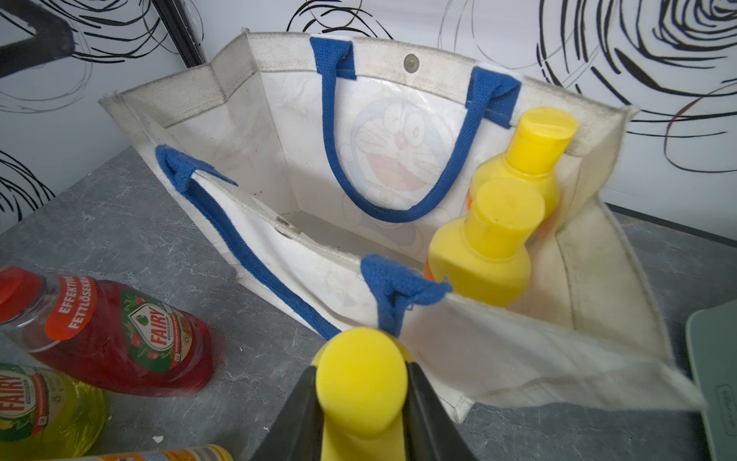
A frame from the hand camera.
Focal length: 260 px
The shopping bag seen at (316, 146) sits 10 inches from the gripper's fingertips.
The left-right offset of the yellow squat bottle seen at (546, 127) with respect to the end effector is 4 inches right.
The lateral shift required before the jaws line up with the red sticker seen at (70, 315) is 8 inches left.
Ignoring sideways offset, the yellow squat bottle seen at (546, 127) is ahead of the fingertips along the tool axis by 3 inches.
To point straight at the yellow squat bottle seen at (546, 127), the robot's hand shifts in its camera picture up.
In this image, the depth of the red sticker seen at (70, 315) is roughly 7 inches.
